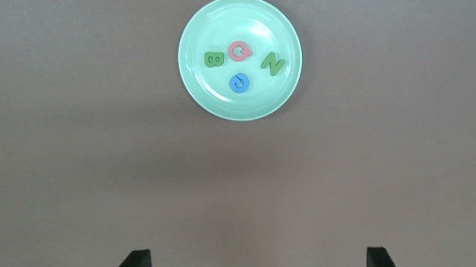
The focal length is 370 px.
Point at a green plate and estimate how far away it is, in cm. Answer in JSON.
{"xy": [240, 52], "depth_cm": 60.2}
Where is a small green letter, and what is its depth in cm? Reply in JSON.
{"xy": [269, 61], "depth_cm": 60.3}
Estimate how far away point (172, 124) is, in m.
0.632
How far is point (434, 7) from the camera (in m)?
0.588
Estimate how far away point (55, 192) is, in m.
0.660
